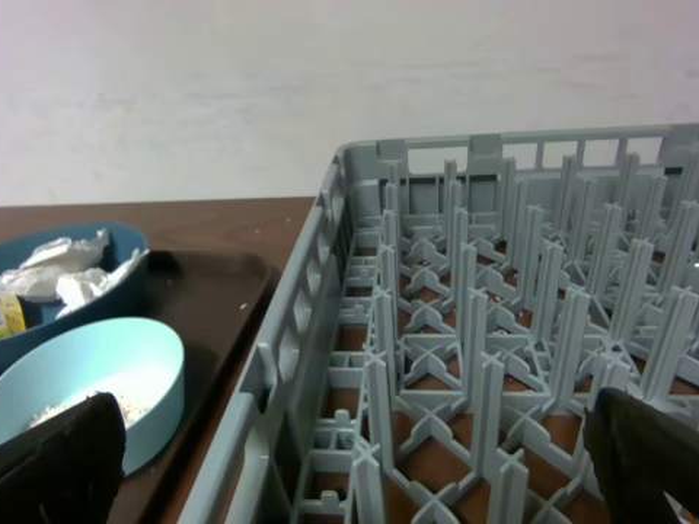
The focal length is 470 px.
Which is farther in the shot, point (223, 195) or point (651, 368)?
point (223, 195)

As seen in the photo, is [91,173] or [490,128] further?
[91,173]

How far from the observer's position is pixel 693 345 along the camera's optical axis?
0.316 meters

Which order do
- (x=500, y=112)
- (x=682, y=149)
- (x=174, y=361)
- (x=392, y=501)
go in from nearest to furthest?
1. (x=392, y=501)
2. (x=174, y=361)
3. (x=682, y=149)
4. (x=500, y=112)

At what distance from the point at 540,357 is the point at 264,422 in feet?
0.659

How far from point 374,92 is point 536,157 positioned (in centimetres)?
20.2

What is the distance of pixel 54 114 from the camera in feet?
2.069

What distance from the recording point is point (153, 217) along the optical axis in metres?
0.631

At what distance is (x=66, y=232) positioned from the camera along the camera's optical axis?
0.495 m

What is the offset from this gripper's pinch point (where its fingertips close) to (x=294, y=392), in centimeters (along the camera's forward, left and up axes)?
(16.5, 2.9, -3.7)

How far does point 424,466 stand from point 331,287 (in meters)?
0.147

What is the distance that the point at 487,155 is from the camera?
0.483 metres

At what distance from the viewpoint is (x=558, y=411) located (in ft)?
0.954

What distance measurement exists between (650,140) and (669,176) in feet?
0.138

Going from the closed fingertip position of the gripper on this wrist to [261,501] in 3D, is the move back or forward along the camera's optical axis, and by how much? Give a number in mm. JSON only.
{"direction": "forward", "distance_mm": 112}

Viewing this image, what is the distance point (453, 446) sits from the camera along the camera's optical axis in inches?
10.57

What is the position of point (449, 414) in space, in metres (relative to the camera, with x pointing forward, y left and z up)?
(0.290, -0.061, -0.093)

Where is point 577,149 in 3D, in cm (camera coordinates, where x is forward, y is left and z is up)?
(47.5, -23.0, 11.4)

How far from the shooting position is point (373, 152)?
1.625 feet

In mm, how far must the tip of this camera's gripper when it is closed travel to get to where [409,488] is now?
178

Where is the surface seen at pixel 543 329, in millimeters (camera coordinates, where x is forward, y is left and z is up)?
(331, -136, -47)

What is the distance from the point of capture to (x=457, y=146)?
1.591 feet

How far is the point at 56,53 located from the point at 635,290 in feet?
2.245

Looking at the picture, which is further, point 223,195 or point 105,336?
point 223,195

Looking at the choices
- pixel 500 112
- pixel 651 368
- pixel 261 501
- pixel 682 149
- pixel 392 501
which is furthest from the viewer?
pixel 500 112

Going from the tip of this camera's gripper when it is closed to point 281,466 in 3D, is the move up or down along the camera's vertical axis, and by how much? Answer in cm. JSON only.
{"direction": "down", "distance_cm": 7.0}

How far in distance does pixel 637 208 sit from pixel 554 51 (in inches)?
7.60
